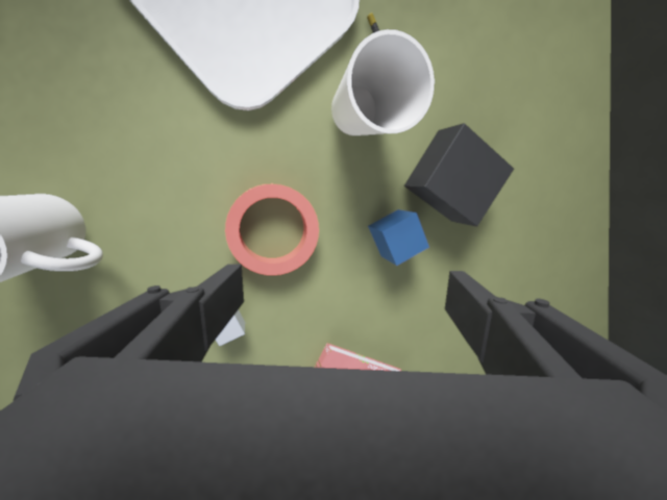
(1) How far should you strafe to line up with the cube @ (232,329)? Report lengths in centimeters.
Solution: Left: 13 cm
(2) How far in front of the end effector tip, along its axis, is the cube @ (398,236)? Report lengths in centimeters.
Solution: 21 cm
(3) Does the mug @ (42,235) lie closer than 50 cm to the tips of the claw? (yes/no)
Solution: Yes
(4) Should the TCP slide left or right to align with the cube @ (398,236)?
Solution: Right
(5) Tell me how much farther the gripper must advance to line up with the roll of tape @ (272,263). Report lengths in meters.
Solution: 0.19 m
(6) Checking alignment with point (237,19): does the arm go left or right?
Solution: Left
